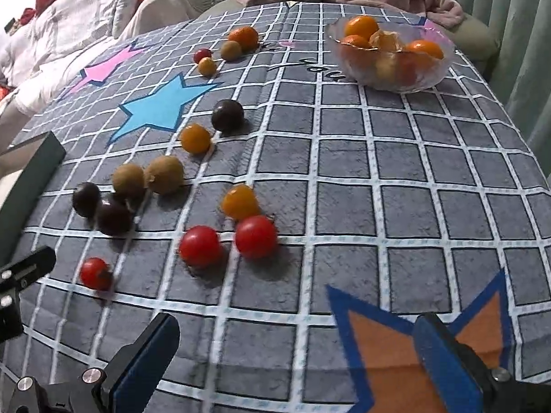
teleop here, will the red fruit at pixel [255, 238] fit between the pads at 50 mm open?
yes
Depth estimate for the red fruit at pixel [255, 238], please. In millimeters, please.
134 mm
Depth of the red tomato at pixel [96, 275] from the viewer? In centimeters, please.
13.2 cm
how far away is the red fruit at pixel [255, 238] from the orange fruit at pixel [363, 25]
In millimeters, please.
241 mm
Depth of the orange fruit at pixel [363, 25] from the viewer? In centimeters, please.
21.3 cm
